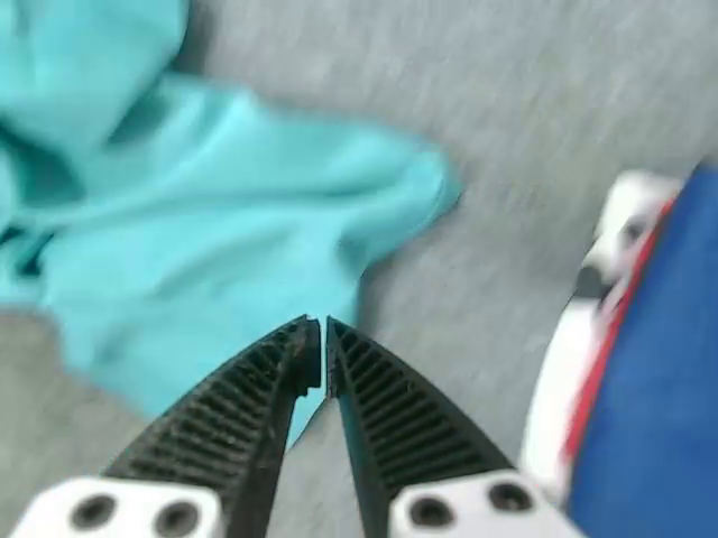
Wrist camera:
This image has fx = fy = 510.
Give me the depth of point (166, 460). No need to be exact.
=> 3 in
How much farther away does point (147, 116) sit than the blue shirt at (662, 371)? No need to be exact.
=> 2 in
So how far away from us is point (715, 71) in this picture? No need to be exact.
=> 8 in
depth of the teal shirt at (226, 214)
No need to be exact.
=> 9 in
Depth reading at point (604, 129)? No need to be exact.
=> 9 in
